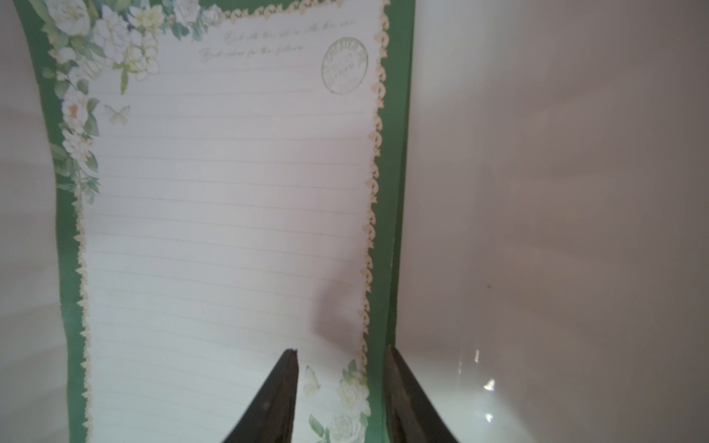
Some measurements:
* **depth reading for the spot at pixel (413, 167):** 4.0 inches.
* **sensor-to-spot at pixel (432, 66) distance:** 3.8 inches.
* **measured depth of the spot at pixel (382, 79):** 3.9 inches.
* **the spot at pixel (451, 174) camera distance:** 3.8 inches.
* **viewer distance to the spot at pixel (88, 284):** 5.5 inches.
